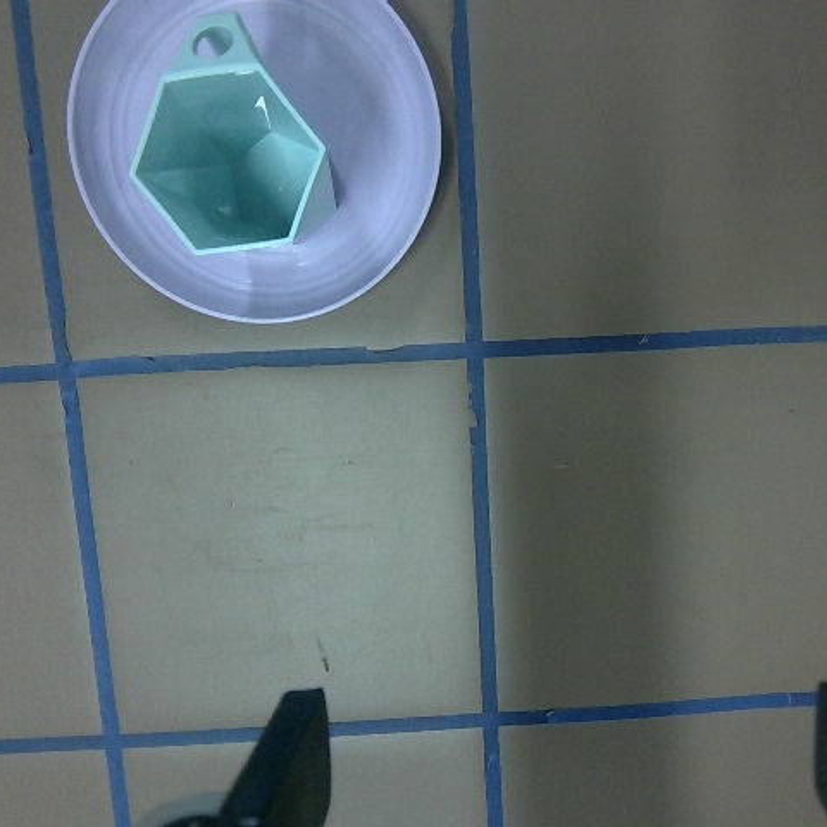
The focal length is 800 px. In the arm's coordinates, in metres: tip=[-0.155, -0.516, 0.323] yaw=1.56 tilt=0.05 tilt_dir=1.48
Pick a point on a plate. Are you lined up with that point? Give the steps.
Plate: pixel (345, 59)
Going straight down, the gripper lands at: (503, 448)
Gap right in the picture: about -0.083 m
Gap up in the picture: about 0.223 m
Picture right, in the arm's axes = (cos(yaw), sin(yaw)) = (cos(1.56), sin(1.56)) = (0.011, 1.000)
Picture up, in the arm's axes = (-sin(yaw), cos(yaw)) = (-1.000, 0.011)
Move = gap right * picture right + gap up * picture up = -0.083 * (0.011, 1.000) + 0.223 * (-1.000, 0.011) = (-0.224, -0.081) m
Goal = tip + move = (-0.155, -0.516) + (-0.224, -0.081) = (-0.379, -0.597) m
Distance to move = sqrt((-0.224)^2 + (-0.081)^2) = 0.238 m
Lined up (within 0.02 m)? 0.238 >= 0.02, so no
